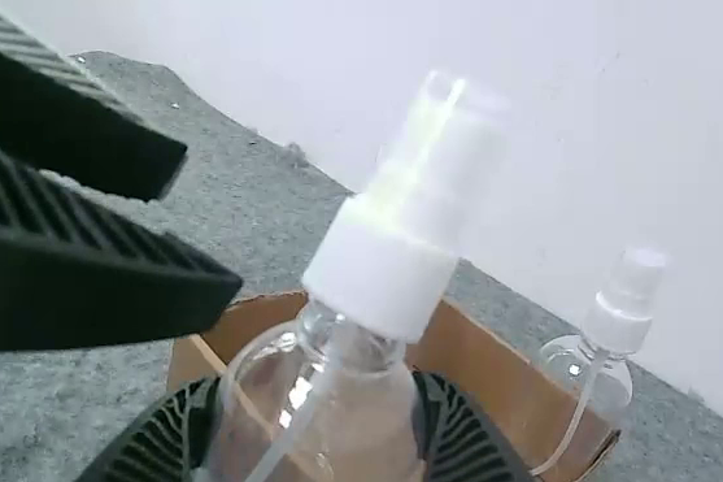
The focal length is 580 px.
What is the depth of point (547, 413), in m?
0.29
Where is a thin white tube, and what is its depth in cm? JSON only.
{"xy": [600, 360], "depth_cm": 24.5}
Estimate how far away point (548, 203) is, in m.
0.46
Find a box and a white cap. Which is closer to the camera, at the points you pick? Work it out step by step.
Box: pixel (456, 350), depth ≈ 32.8 cm
White cap: pixel (619, 317), depth ≈ 22.5 cm
Comparison: 22.5 < 32.8
Answer: white cap
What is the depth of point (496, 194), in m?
0.48
